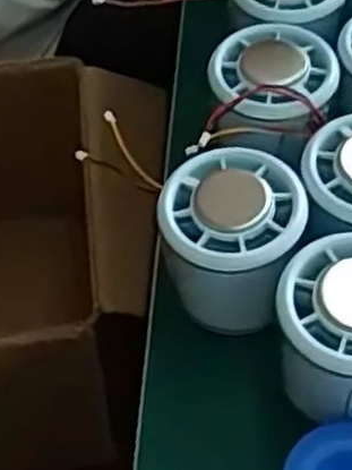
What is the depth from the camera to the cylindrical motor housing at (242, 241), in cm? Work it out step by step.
Edges: (232, 147), (232, 335)
Actual size parallel to the image plane ≈ 7.6 cm
Size in pixels = 335 − 147 = 188 px
Focal length ≈ 870 px
Depth = focal length × actual size / size in pixels = 870 × 7.6 / 188 = 35.2 cm
